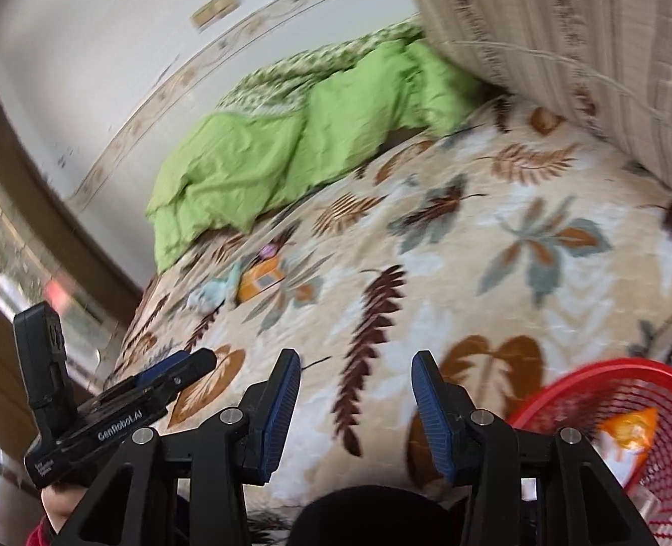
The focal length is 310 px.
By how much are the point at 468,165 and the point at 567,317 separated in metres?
0.340

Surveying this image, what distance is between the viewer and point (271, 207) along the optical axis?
0.780 m

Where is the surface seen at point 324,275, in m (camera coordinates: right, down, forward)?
(-0.017, 0.003, 0.468)

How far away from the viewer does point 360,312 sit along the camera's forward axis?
362 mm

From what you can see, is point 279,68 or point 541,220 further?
point 279,68

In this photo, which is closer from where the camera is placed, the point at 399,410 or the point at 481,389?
the point at 481,389

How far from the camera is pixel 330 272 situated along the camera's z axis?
46.5 centimetres

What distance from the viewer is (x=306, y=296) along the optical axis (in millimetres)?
453

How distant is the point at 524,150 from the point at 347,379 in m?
0.450

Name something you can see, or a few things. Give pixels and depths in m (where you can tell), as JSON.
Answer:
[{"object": "crumpled pale blue wrapper", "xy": [214, 293], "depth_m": 0.580}, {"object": "small purple scrap", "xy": [270, 251]}, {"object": "orange packet", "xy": [260, 281], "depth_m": 0.529}, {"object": "orange wrapper", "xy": [632, 427]}]

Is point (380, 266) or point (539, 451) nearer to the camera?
point (539, 451)

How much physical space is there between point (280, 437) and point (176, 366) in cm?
14.4

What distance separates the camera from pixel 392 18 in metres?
0.775

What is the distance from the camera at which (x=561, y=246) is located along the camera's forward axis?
0.847 ft

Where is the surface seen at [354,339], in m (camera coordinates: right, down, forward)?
(0.020, 0.074, 0.336)

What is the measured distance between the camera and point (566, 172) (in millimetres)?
327

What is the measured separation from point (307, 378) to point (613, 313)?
32.1cm

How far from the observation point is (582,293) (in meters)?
0.215
